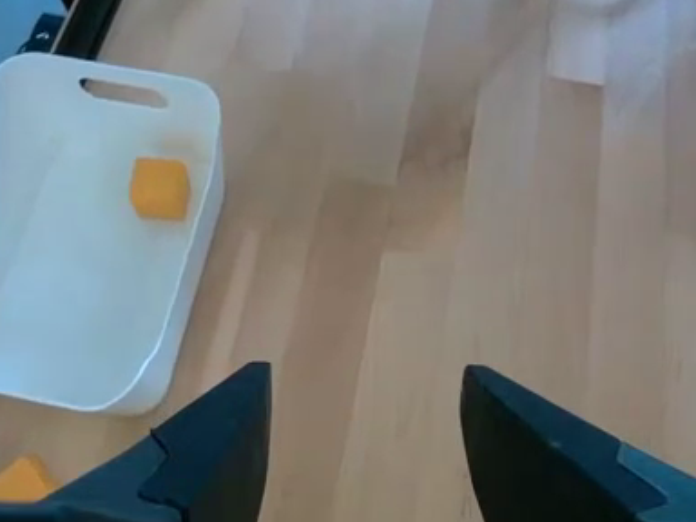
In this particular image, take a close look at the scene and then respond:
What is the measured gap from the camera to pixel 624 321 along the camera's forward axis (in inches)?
15.49

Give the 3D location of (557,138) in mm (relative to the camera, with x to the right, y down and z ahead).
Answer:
(155, -90, 449)

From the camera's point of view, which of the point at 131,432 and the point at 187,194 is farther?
the point at 187,194

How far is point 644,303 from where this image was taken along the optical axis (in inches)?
15.73

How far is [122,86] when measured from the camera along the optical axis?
15.58 inches

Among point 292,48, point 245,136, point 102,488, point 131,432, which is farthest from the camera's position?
point 292,48

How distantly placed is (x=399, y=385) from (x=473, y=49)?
0.278 m

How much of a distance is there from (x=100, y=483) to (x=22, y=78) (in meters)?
0.371

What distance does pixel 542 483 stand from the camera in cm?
7.5

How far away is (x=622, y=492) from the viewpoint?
63 millimetres

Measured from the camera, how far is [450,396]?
14.45 inches

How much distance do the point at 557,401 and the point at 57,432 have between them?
310 millimetres

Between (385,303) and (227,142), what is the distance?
0.167 meters

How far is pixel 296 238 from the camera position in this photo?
0.405 m

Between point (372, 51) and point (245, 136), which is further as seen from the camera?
point (372, 51)

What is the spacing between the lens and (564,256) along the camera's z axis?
41.0 cm

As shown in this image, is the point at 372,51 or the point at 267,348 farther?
the point at 372,51

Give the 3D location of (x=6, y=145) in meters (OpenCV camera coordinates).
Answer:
(-0.217, -0.073, 0.363)

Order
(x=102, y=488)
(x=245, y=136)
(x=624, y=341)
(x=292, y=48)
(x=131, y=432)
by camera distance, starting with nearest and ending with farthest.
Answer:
1. (x=102, y=488)
2. (x=131, y=432)
3. (x=624, y=341)
4. (x=245, y=136)
5. (x=292, y=48)

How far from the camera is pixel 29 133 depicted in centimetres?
38.2

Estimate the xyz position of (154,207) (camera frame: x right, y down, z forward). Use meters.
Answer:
(-0.129, -0.035, 0.386)

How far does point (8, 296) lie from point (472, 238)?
0.314m

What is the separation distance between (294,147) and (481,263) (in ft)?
0.517
